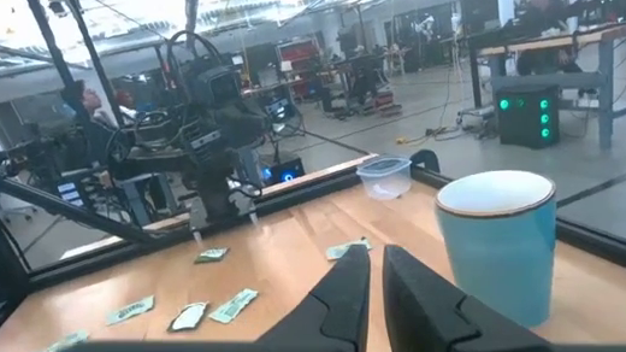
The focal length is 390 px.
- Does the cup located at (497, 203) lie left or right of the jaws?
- Right.
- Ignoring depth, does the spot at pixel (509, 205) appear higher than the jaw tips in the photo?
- Yes.
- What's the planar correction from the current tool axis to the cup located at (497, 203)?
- 116mm right / 52mm down.
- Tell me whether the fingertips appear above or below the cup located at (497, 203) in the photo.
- Below.
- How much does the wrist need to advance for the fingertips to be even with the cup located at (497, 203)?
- 190mm.
